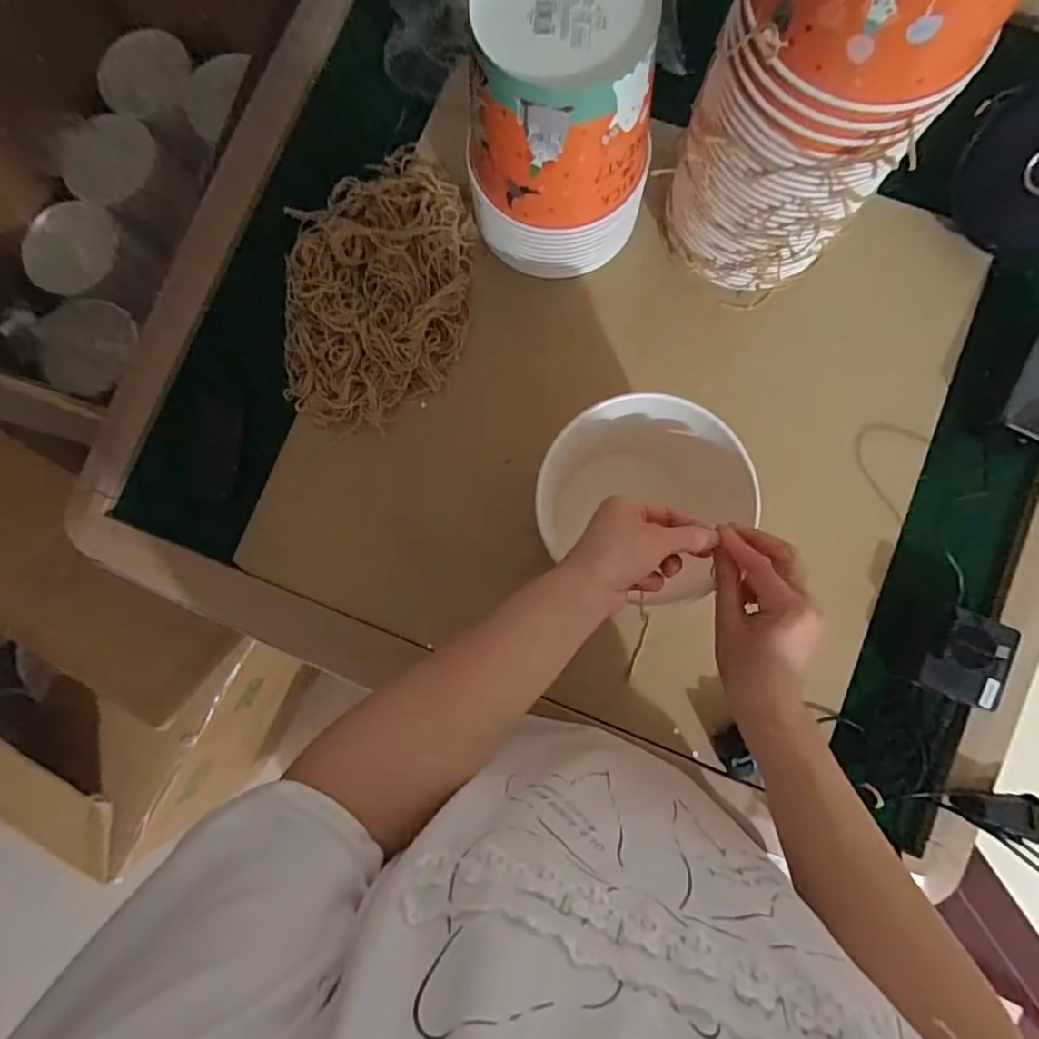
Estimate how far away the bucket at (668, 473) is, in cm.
48.8
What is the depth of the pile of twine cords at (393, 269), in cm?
57.2
